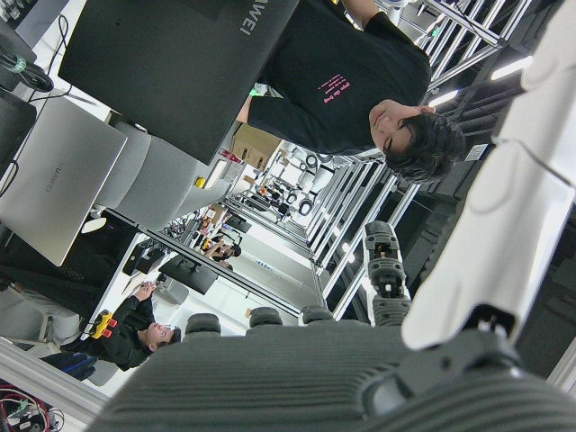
In this picture, how far from the camera is the spot at pixel x=224, y=93? 26.5 inches
i need the depth for the spot at pixel x=454, y=333 3.2 inches
closer to camera: the spot at pixel x=465, y=221 or the spot at pixel x=393, y=29? the spot at pixel x=465, y=221
The spot at pixel x=400, y=86 is how far from the spot at pixel x=393, y=29? 7.0 inches
